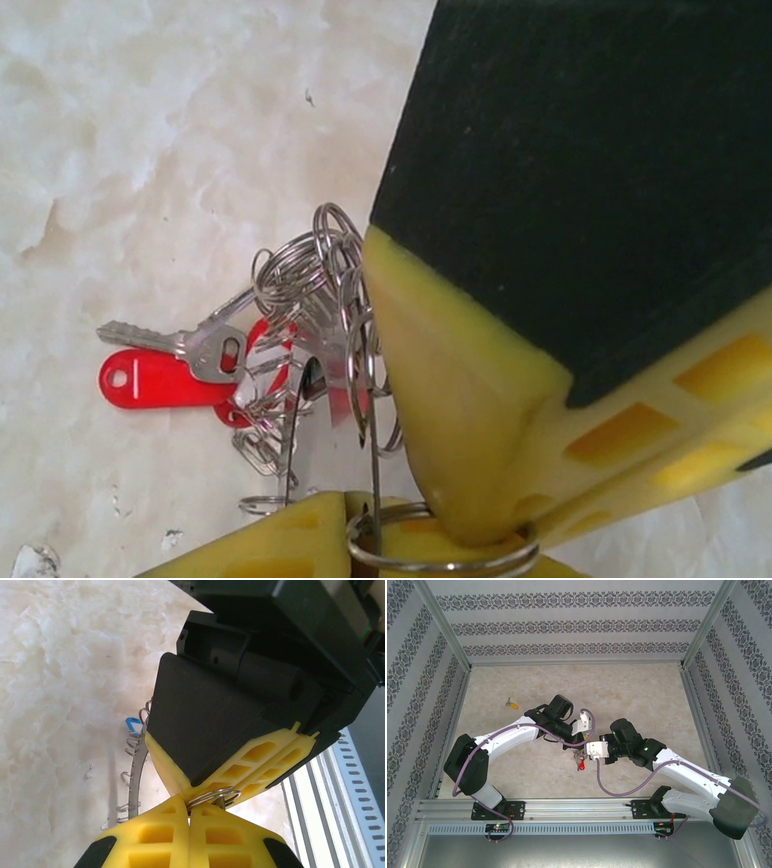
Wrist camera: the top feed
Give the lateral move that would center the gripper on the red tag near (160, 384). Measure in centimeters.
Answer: Left 7.1 centimeters.
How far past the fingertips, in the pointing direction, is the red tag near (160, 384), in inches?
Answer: 3.9 inches.
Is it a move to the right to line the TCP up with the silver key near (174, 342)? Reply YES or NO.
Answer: NO.
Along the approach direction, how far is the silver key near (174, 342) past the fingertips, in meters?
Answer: 0.112 meters.
